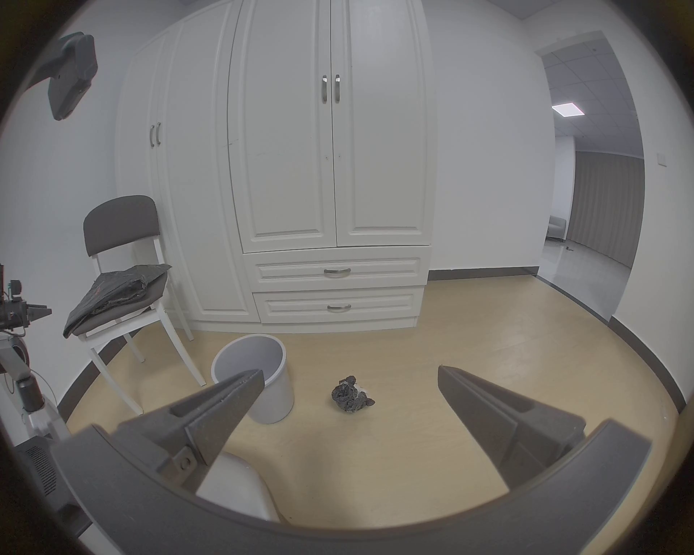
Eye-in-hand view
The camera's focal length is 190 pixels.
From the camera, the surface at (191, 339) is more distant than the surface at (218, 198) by 0.214 m.
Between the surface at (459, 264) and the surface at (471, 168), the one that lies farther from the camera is the surface at (459, 264).
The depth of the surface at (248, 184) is 0.613 m.
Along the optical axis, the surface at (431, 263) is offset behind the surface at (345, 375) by 0.702 m.
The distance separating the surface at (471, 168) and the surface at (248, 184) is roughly 1.433 m.
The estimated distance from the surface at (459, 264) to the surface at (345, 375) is 1.294 m.
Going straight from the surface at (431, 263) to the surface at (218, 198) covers 1.428 m.
